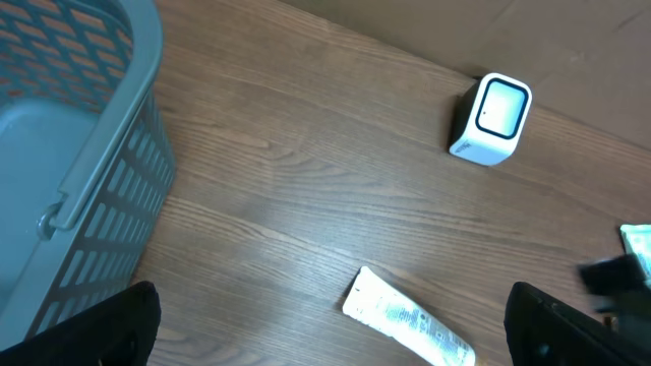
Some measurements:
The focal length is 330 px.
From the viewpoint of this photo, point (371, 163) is 526 millimetres away.
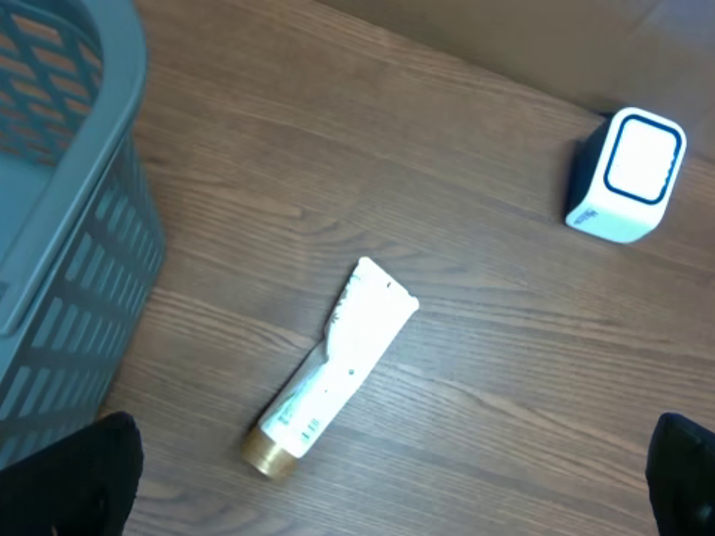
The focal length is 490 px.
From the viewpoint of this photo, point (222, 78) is 531 millimetres away.
